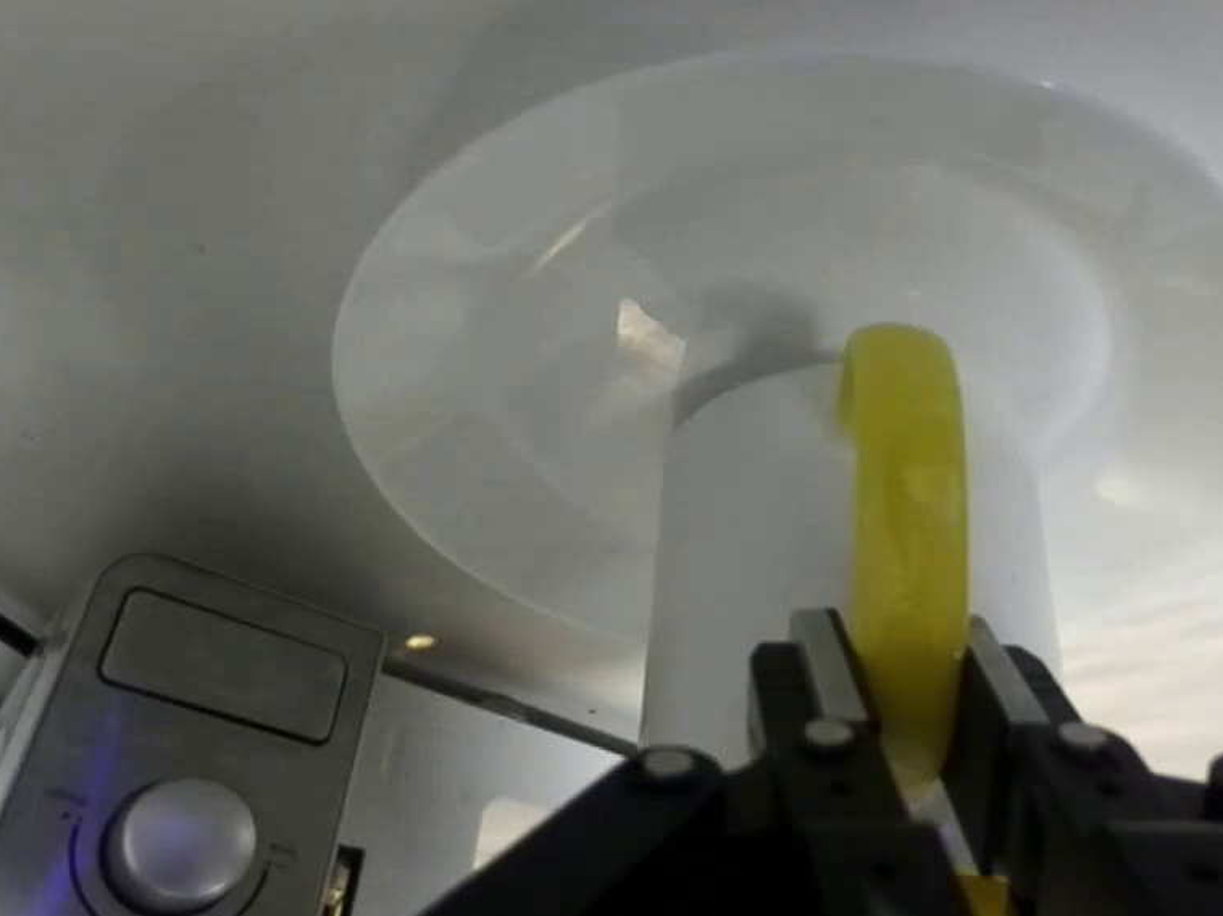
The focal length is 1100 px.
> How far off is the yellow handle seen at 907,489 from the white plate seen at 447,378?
Approximately 10.8 centimeters.
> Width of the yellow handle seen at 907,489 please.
Approximately 1.6 centimeters.
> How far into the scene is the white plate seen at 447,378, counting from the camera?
Approximately 22.6 centimeters.
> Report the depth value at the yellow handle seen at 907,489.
Approximately 15.9 centimeters.
